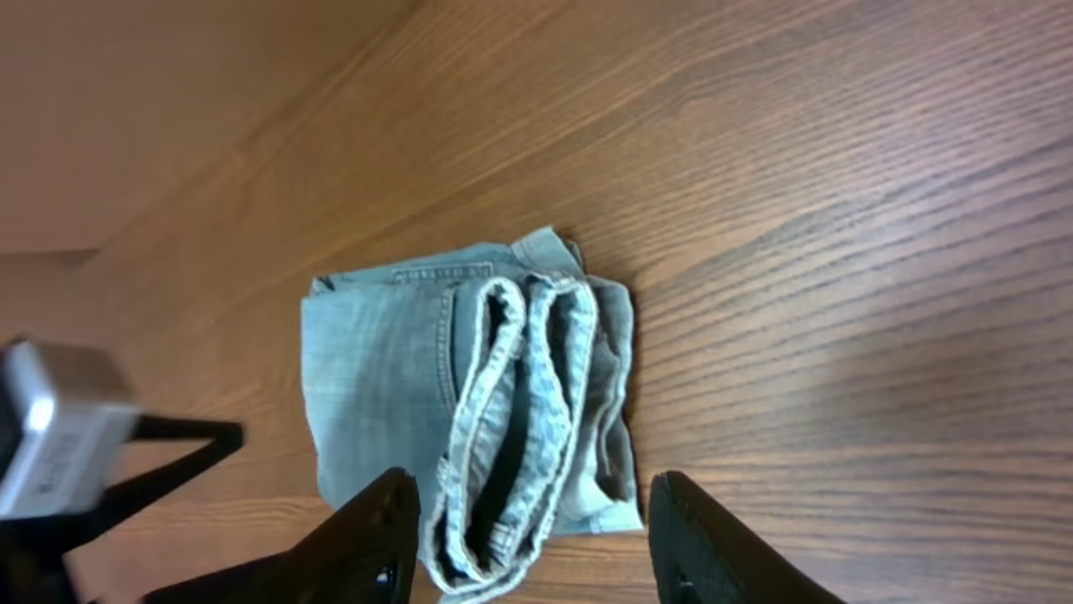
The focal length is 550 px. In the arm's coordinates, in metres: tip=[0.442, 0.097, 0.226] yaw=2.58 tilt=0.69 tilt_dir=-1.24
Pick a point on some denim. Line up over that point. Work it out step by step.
Denim: pixel (419, 361)
Going straight down, the gripper lands at: (767, 360)
Gap right in the picture ≈ -0.213 m
Gap up in the picture ≈ -0.012 m
Picture right, in the arm's axes = (cos(yaw), sin(yaw)) = (cos(2.58), sin(2.58)) = (-0.846, 0.533)
Picture up, in the arm's axes = (-sin(yaw), cos(yaw)) = (-0.533, -0.846)
Move = gap right × picture right + gap up × picture up = -0.213 × (-0.846, 0.533) + (-0.012) × (-0.533, -0.846) = (0.187, -0.103) m
Target = tip + move = (0.442, 0.097) + (0.187, -0.103) = (0.629, -0.006) m
Distance to move = √(0.187² + (-0.103)²) = 0.213 m
Lined up already (within 0.02 m)? 0.213 ≥ 0.02, so no
